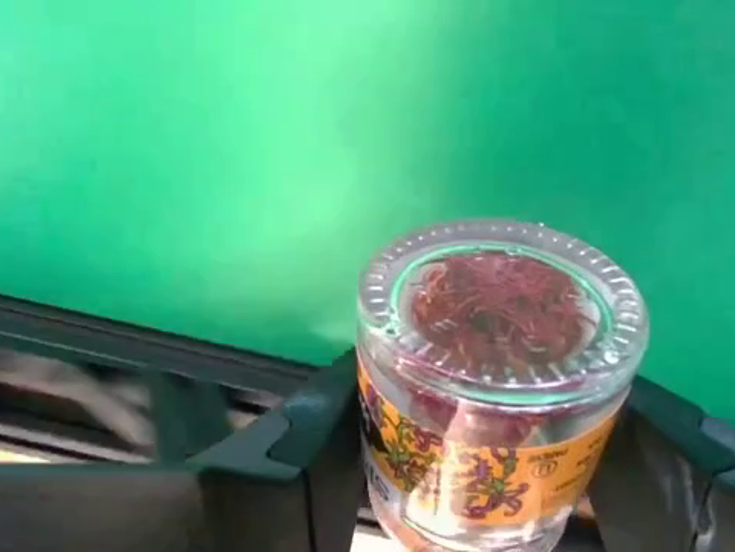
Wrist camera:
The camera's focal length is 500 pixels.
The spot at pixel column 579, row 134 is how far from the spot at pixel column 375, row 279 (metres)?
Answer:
Estimated: 0.091 m.
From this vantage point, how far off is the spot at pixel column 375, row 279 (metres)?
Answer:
Depth: 0.076 m.
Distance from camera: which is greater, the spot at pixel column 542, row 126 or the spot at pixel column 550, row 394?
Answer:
I think the spot at pixel column 542, row 126.
